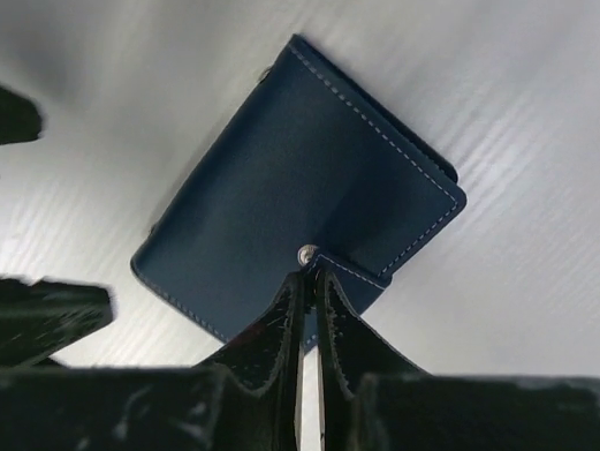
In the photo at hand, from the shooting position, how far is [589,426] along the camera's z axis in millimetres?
31

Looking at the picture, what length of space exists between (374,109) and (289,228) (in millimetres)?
51

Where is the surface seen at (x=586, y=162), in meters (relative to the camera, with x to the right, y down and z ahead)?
(0.097, -0.022, 0.147)

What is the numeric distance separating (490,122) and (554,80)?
0.023 m

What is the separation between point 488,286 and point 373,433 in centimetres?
15.4

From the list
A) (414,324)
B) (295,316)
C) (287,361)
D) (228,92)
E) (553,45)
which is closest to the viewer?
(287,361)

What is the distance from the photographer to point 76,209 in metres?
0.188

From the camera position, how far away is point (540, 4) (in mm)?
132

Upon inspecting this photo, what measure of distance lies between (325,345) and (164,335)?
0.449 ft

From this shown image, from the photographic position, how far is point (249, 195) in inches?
6.30

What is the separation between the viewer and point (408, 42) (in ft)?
0.469

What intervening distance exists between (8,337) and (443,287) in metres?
0.140

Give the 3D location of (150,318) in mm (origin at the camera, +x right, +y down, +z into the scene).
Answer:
(-66, 41, 204)

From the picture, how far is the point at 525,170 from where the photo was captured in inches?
5.96

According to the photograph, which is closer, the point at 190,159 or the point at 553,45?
the point at 553,45

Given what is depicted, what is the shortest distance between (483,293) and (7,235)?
0.200 m

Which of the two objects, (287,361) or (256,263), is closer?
(287,361)

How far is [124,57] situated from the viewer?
0.161 m

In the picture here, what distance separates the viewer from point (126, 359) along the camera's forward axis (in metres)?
0.215

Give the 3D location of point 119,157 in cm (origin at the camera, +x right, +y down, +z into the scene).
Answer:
(-6.9, -2.6, 17.6)

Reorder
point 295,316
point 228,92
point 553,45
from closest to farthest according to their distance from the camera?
point 295,316 → point 553,45 → point 228,92

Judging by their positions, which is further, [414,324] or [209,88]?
[414,324]

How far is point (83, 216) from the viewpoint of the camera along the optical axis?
189mm
